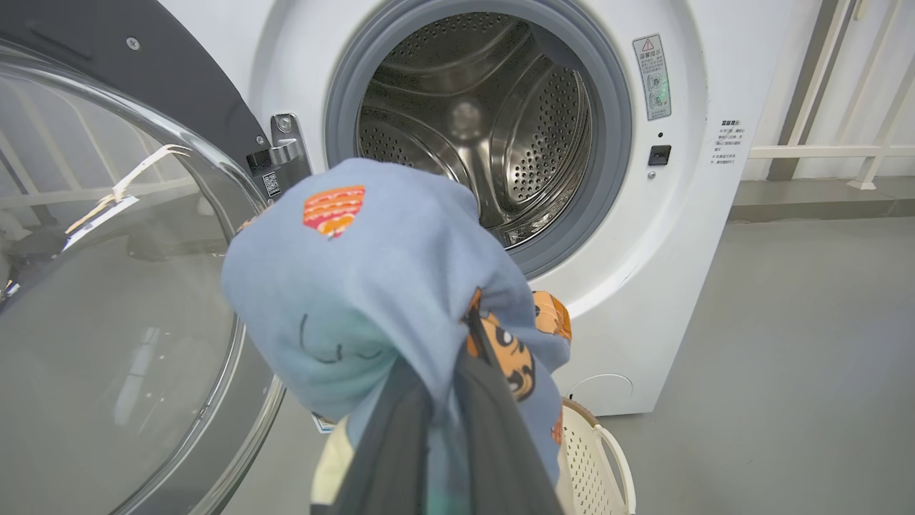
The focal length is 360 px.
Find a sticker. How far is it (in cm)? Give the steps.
Position in the image: (646, 45)
Endpoints: (645, 37), (662, 117)
Apparent size = sqrt((662 - 645)^2 + (117 - 37)^2) = 82 px
True size ≈ 7.9 cm
Depth = focal length * true size / apparent size = 360 * 7.9 / 82 = 34.7 cm
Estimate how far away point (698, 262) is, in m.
0.429
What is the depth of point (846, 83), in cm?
110.5
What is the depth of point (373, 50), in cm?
31.7
